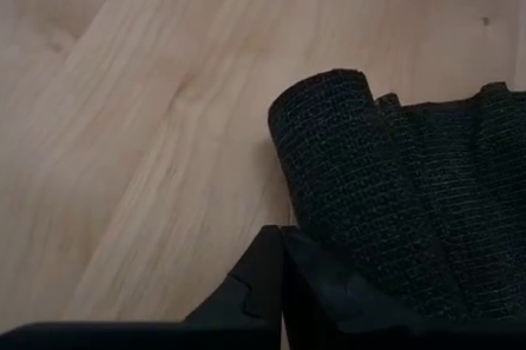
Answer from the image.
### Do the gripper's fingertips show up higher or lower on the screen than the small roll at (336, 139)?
In the 2D image, the gripper's fingertips appear lower than the small roll at (336, 139).

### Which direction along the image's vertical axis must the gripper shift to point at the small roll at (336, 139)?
Up from the camera's view.

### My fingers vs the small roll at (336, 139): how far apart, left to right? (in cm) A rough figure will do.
2 cm to the right to line up with the small roll at (336, 139).

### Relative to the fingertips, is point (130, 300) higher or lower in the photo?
Point (130, 300) is lower in the photo.

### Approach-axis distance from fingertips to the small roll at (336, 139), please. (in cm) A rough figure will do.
That'd be 2 cm.

